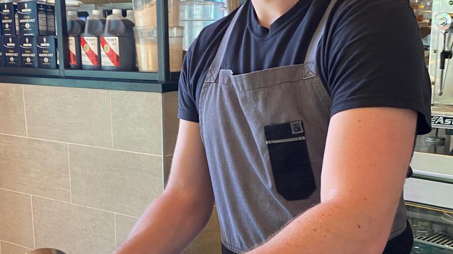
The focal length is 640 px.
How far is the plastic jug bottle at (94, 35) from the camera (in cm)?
292.8
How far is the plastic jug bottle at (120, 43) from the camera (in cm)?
283.2
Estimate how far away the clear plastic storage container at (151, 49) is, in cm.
273.6
